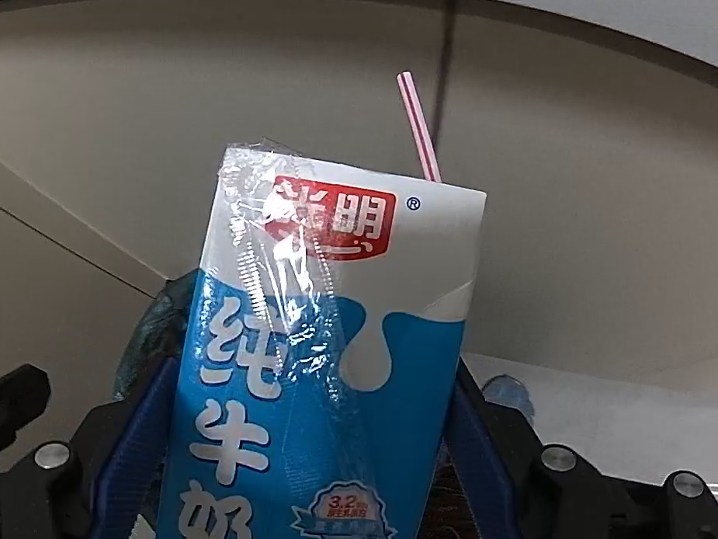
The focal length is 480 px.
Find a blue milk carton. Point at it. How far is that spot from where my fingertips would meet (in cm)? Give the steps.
Where the fingertips would meet: at (313, 376), depth ≈ 12.9 cm
Blue milk carton: at (335, 282), depth ≈ 10.4 cm
Ahead = object depth - fingertip depth = 10.4 - 12.9 = -2.5 cm
Right of the fingertips ≈ 0.4 cm
Down from the fingertips ≈ -2.8 cm
Total distance = √(ahead² + right² + down²) = √((-2.5)² + 0.4² + (-2.8)²) = 3.8 cm
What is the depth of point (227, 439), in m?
0.10
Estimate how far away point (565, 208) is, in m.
0.24
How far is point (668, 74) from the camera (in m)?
0.13
